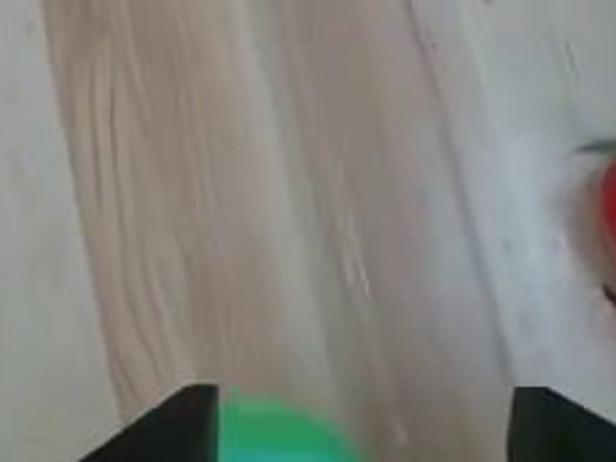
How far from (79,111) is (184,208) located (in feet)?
0.10

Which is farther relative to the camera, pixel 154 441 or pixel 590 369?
pixel 590 369

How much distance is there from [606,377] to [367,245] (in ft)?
0.18

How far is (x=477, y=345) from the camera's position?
174 mm

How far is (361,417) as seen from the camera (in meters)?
0.17

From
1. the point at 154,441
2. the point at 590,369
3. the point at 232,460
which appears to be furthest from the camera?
the point at 590,369

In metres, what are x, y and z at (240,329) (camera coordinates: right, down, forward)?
(-0.014, 0.020, 0.175)

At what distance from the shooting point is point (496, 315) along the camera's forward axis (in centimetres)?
17.5

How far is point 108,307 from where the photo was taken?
17.6 centimetres

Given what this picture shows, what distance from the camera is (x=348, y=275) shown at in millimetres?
177

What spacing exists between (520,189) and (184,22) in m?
0.08

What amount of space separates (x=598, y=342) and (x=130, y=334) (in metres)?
0.09

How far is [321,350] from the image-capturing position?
0.17m

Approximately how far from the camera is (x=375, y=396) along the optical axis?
17.2 cm

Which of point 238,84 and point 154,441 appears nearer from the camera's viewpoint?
point 154,441

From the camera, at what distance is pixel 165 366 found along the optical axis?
174 mm

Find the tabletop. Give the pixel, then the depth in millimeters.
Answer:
[229,135], 183 millimeters

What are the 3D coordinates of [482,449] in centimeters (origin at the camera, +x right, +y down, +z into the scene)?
(3.4, 4.3, 17.0)
